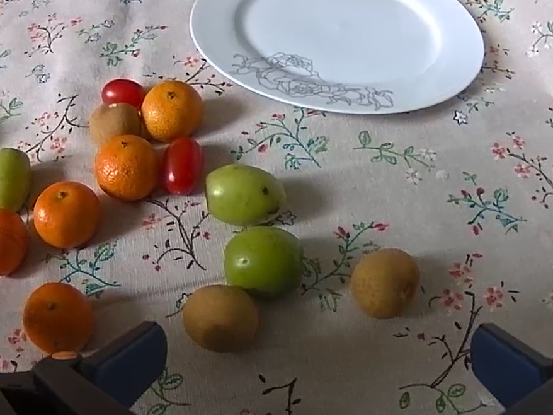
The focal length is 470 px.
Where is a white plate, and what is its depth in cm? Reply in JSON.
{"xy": [312, 29], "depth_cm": 30.8}
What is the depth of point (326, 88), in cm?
26.4
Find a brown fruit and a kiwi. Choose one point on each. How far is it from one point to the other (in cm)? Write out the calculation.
Brown fruit: at (385, 277), depth ≈ 18.2 cm
Kiwi: at (221, 315), depth ≈ 17.0 cm
Gap across the image ≈ 6.4 cm
Depth gap = 18.2 − 17.0 = 1.2 cm
Total distance = √(gap across the image² + depth gap²) = √(6.4² + 1.2²) = 6.5 cm
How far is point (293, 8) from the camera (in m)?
0.321
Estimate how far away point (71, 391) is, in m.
0.072
